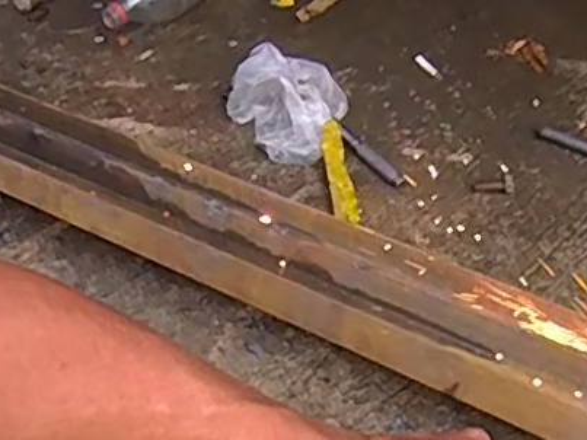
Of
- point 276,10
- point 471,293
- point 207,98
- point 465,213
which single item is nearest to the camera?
point 471,293

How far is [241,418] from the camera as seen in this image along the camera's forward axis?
1.101 ft

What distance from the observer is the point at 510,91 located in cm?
97.7

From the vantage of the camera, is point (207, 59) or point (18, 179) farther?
point (207, 59)

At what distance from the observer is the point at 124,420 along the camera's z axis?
312 millimetres

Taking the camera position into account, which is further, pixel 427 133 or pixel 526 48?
pixel 526 48

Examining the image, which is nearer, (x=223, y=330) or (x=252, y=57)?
(x=223, y=330)

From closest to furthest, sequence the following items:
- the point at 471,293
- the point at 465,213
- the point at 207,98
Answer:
the point at 471,293
the point at 465,213
the point at 207,98

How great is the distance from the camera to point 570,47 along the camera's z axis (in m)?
1.058

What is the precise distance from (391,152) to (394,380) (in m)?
0.298

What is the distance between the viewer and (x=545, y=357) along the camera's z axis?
660mm

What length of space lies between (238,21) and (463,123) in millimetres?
351

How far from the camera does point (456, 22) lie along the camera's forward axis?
1.076m

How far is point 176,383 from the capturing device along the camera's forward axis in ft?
1.073

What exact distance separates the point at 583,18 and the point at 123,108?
24.36 inches

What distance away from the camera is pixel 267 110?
36.70 inches

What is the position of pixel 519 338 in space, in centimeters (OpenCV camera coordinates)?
(18.4, 9.7, 67.1)

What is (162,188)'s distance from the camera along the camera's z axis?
0.791m

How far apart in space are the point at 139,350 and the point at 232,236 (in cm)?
44.2

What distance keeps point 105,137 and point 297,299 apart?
0.368 m

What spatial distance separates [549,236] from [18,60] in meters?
0.682

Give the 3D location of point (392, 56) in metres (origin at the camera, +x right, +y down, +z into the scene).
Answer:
(0.124, -0.205, 1.027)

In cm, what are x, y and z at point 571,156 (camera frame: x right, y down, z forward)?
(30.5, -6.9, 90.1)
